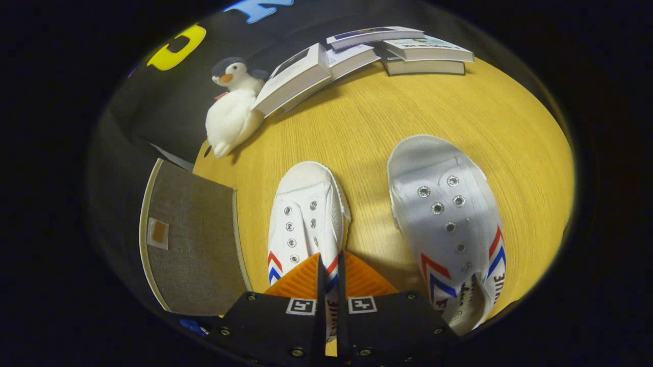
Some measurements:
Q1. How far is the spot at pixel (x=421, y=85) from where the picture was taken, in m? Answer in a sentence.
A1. In camera coordinates, the spot at pixel (x=421, y=85) has a depth of 0.19 meters.

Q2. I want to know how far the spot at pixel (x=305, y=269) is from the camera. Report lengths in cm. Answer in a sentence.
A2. In this image, the depth of the spot at pixel (x=305, y=269) is roughly 11 centimeters.

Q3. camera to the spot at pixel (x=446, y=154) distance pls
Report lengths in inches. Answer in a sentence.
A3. The spot at pixel (x=446, y=154) lies at roughly 4 inches from the camera.

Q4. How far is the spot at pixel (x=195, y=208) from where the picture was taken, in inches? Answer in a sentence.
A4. The distance between the lens and the spot at pixel (x=195, y=208) is 7 inches.

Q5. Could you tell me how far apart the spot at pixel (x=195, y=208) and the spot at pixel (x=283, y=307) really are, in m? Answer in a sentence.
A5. Measured point to point, the spot at pixel (x=195, y=208) and the spot at pixel (x=283, y=307) are 0.22 meters apart.

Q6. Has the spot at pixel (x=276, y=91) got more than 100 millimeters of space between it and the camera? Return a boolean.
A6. true

